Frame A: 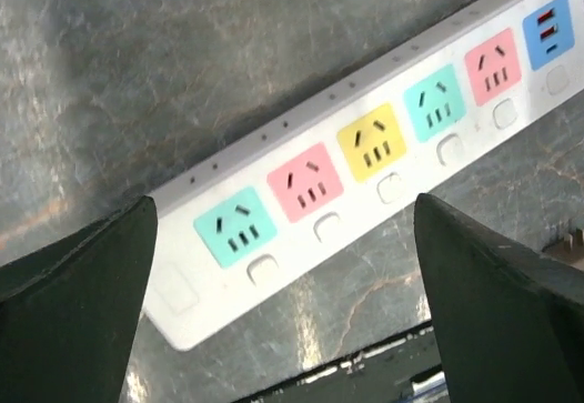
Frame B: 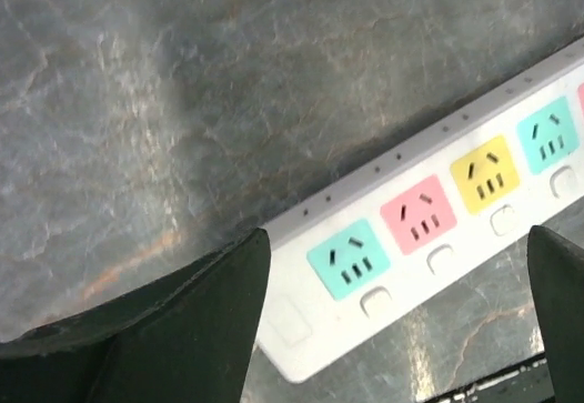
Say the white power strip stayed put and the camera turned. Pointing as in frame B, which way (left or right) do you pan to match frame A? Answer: Right
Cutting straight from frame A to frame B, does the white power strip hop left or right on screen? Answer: Right
